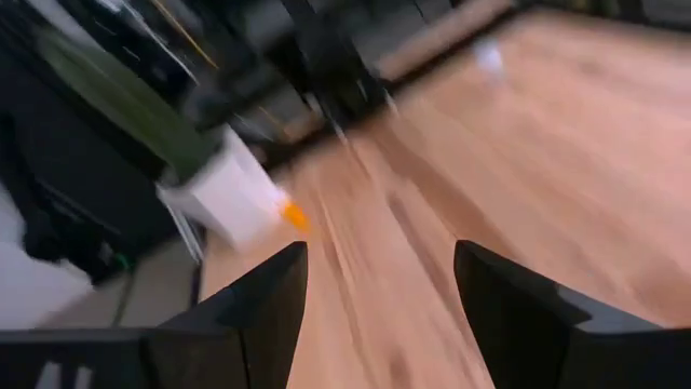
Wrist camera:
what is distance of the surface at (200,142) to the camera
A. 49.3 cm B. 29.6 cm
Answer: A
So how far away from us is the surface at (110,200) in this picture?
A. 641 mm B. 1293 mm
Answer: A
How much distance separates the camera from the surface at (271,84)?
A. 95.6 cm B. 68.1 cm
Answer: A
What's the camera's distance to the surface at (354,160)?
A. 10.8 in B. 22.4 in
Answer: B
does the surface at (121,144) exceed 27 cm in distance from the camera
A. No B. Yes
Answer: B
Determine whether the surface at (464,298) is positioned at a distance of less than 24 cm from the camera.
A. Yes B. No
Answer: A
